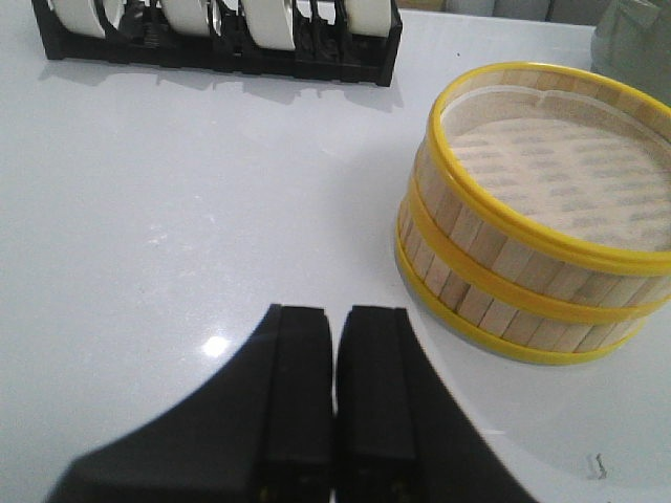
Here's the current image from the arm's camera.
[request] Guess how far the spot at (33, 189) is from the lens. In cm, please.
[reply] 45.0 cm
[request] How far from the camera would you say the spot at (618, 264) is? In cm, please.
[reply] 30.3 cm
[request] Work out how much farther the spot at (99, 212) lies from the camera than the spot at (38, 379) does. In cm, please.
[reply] 10.6 cm
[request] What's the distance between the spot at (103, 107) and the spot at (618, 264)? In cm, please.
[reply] 49.8 cm
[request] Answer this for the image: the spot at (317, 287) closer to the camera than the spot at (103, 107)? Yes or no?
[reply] yes
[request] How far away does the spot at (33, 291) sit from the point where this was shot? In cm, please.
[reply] 37.9 cm
